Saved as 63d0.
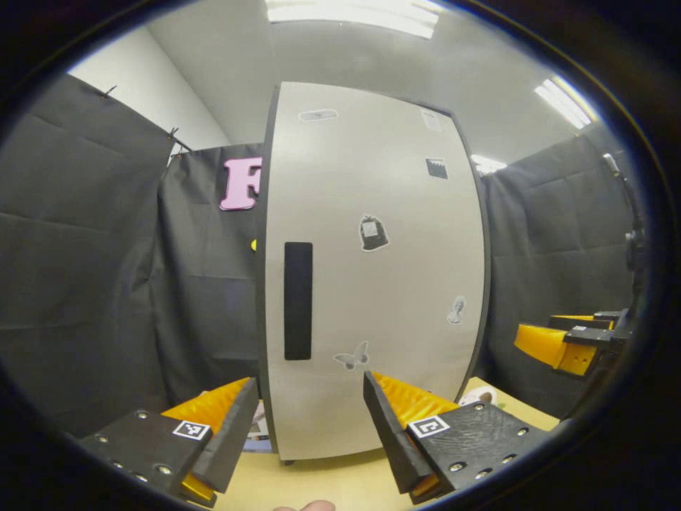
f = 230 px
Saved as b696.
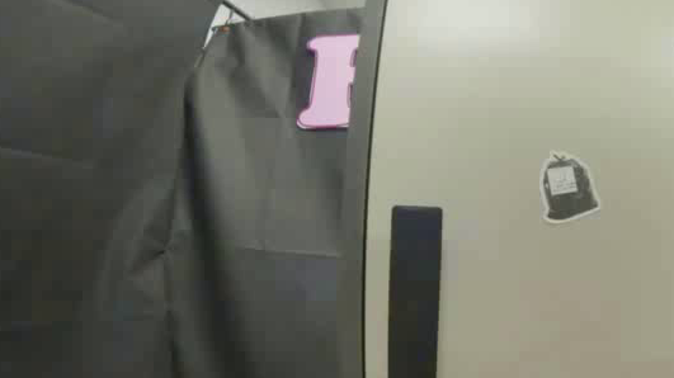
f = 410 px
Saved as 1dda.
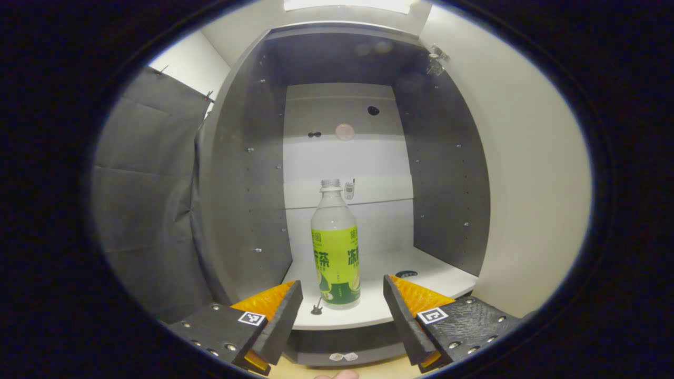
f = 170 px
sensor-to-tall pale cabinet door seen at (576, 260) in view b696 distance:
230 mm.
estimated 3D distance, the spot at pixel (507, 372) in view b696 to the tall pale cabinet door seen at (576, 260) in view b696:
101 mm.
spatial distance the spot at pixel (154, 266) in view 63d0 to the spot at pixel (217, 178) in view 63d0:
601 mm.
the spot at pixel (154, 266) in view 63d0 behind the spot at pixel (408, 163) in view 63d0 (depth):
427 mm.
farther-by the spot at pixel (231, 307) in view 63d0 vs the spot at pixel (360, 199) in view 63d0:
517 mm.
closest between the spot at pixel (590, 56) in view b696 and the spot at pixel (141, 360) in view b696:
The spot at pixel (590, 56) in view b696.
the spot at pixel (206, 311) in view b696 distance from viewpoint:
940 mm.
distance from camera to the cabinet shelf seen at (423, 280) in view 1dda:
253 mm.
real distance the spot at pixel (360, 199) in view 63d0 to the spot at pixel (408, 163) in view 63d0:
120 mm.
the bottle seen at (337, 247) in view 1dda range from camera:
197 mm.
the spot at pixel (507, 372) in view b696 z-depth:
234 mm.
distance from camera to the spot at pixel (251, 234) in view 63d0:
947 mm.
